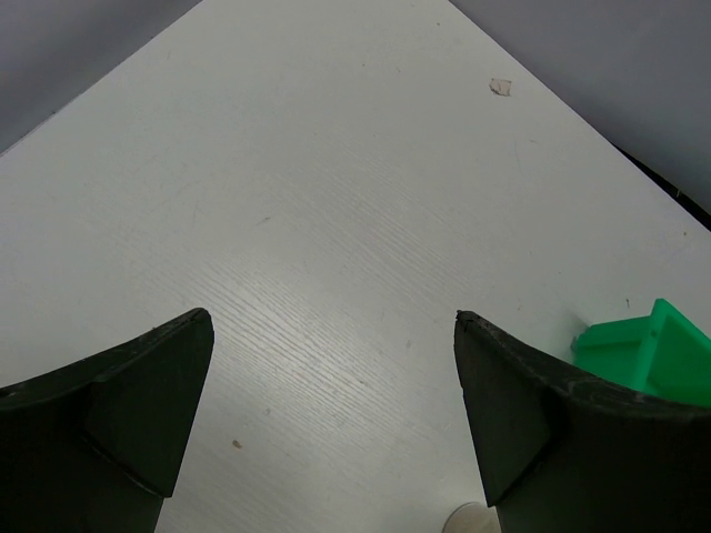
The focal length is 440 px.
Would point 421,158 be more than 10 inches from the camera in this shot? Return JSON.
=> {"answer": true}
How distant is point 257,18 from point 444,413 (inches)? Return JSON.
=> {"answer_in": 15.3}
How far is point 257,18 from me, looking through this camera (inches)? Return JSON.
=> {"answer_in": 15.7}
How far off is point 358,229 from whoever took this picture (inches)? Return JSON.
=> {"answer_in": 14.7}
